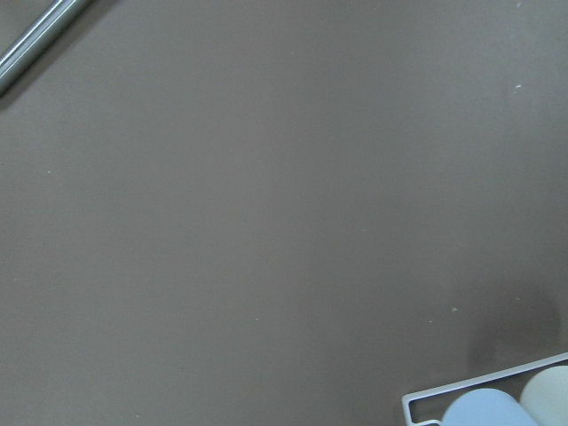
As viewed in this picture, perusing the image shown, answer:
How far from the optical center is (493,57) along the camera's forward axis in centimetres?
48.4

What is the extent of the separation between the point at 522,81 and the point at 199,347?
0.474 metres

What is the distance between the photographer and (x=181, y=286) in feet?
1.432

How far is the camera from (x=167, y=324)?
43.2 cm

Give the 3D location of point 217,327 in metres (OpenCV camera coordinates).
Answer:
(-0.070, 0.117, 0.433)

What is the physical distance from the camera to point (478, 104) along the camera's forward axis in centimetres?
47.6

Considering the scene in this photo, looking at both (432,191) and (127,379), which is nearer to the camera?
(127,379)

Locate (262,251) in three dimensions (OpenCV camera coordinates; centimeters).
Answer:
(-2.4, 3.9, 44.4)

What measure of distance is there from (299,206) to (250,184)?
5.9 cm

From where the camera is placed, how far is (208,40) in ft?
1.548

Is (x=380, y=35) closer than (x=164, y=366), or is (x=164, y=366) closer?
(x=164, y=366)

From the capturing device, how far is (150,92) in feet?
1.514

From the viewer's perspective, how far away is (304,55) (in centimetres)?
47.4

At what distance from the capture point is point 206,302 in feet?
1.428

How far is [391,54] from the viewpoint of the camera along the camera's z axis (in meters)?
0.479

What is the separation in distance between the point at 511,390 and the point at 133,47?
1.830ft

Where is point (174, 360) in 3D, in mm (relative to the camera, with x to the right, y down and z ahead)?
(-114, 151, 428)

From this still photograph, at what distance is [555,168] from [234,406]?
441 mm

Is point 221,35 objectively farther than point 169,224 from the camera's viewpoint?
Yes

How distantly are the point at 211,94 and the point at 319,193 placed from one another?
16.4 cm

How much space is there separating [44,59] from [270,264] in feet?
1.117
